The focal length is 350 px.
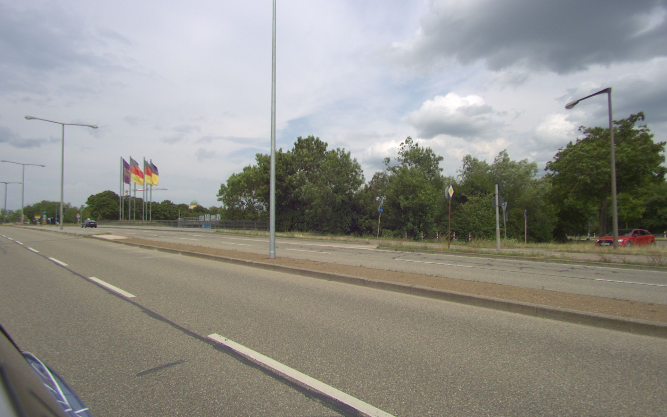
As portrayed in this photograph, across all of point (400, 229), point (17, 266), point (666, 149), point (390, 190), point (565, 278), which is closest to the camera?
point (565, 278)

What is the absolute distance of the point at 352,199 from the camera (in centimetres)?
3317

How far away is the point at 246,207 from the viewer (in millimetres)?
46877

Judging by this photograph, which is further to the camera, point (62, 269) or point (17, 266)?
point (17, 266)

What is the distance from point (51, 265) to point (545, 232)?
3680 cm

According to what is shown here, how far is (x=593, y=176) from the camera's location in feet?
83.1

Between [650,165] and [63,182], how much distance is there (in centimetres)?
4901

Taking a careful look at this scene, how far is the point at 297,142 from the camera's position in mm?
35768

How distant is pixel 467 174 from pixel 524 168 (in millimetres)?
5320

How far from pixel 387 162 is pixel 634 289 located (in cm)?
3937

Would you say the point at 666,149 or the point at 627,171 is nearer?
the point at 666,149

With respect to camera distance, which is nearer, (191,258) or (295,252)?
(191,258)

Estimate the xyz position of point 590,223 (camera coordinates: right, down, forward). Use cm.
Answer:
(4119, 242, 5442)

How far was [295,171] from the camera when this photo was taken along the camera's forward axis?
3455cm

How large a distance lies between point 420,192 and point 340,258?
20899 mm

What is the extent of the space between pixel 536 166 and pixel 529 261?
87.3 feet

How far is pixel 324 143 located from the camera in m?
35.6

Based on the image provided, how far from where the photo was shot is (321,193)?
114ft

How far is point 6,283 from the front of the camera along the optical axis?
7678 mm

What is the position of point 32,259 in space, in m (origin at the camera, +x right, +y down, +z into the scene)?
(-10.26, 1.75, 12.02)

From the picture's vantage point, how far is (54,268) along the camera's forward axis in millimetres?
9618

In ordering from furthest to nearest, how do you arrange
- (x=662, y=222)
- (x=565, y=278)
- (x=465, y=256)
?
(x=662, y=222) → (x=465, y=256) → (x=565, y=278)

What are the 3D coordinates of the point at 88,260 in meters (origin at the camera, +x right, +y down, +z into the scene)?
(-8.02, 1.72, 11.61)
